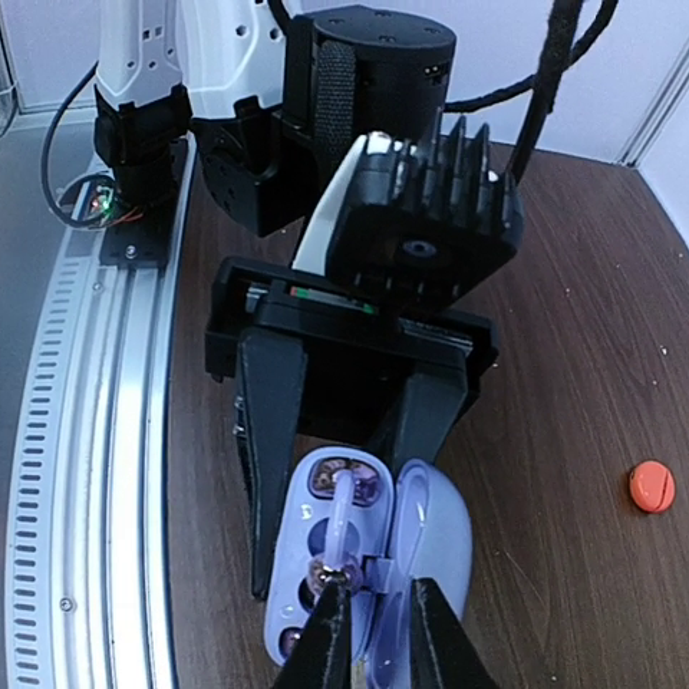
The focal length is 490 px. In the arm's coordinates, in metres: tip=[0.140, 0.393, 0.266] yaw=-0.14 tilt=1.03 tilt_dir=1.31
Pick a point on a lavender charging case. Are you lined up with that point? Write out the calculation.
Lavender charging case: pixel (402, 553)
Where the gripper would land if lowered vertically: (365, 607)
Gap right in the picture ≈ 0.008 m
Gap up in the picture ≈ 0.012 m
Picture right, in the arm's axes = (cos(yaw), sin(yaw)) = (cos(-0.14), sin(-0.14)) = (0.990, -0.140)
Picture up, in the arm's axes = (-sin(yaw), cos(yaw)) = (0.140, 0.990)
Move = gap right * picture right + gap up * picture up = 0.008 * (0.990, -0.140) + 0.012 * (0.140, 0.990) = (0.010, 0.011) m
Target = tip + move = (0.140, 0.393) + (0.010, 0.011) = (0.150, 0.404) m
Distance to move = sqrt(0.010^2 + 0.011^2) = 0.015 m
Lined up (within 0.02 m)? 0.015 < 0.02, so yes
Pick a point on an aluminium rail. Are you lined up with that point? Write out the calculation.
Aluminium rail: pixel (94, 474)
Where the gripper would land if lowered vertically: (365, 607)
Gap right in the picture ≈ -0.168 m
Gap up in the picture ≈ 0.093 m
Picture right, in the arm's axes = (cos(yaw), sin(yaw)) = (cos(-0.14), sin(-0.14)) = (0.990, -0.140)
Picture up, in the arm's axes = (-sin(yaw), cos(yaw)) = (0.140, 0.990)
Move = gap right * picture right + gap up * picture up = -0.168 * (0.990, -0.140) + 0.093 * (0.140, 0.990) = (-0.153, 0.116) m
Target = tip + move = (0.140, 0.393) + (-0.153, 0.116) = (-0.013, 0.509) m
Distance to move = sqrt((-0.153)^2 + 0.116^2) = 0.192 m
Lined up (within 0.02 m)? 0.192 >= 0.02, so no
